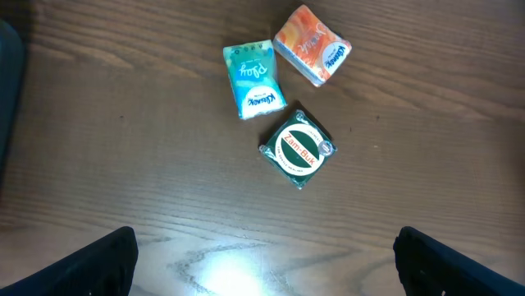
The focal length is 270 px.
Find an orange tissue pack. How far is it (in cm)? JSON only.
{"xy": [312, 45], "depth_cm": 28.5}
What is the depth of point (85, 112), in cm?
28.6
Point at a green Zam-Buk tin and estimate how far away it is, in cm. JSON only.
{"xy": [299, 148], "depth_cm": 29.0}
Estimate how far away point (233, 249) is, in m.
0.306
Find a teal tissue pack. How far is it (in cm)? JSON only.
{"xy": [255, 80], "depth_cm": 27.4}
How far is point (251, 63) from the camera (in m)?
0.273
